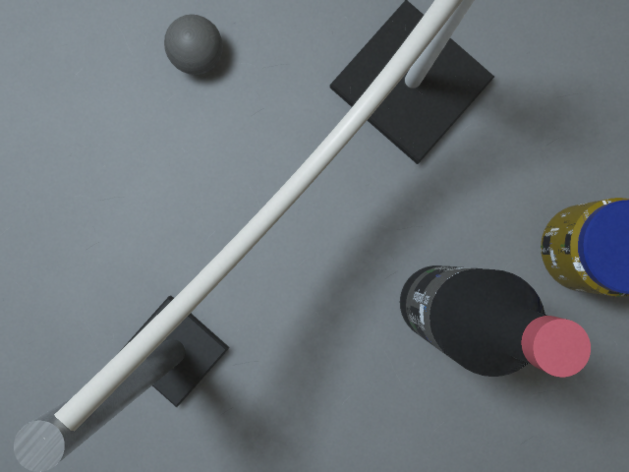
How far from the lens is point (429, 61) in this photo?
519mm

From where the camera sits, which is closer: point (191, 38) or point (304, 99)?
point (191, 38)

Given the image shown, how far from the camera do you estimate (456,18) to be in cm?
42.4

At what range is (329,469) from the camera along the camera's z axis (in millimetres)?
602

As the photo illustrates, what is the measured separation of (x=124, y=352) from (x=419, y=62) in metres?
0.36

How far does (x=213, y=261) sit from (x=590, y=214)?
0.35m

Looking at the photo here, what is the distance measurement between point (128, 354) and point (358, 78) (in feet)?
1.24

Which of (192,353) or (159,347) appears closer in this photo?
(159,347)

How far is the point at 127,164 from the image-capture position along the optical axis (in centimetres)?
61.1

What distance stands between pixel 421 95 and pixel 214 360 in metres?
0.34

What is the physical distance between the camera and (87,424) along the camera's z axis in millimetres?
330

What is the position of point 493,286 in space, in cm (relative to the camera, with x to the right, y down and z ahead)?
(12.1, 3.4, 40.0)

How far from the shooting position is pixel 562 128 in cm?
61.6

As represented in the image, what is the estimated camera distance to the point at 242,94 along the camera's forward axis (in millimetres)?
614

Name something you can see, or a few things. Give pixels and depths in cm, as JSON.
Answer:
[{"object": "ball", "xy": [193, 44], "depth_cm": 56.0}]

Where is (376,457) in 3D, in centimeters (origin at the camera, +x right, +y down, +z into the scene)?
(6.3, 22.5, 60.3)

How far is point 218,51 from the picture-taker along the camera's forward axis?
0.58 m

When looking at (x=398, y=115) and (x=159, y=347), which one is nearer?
(x=159, y=347)
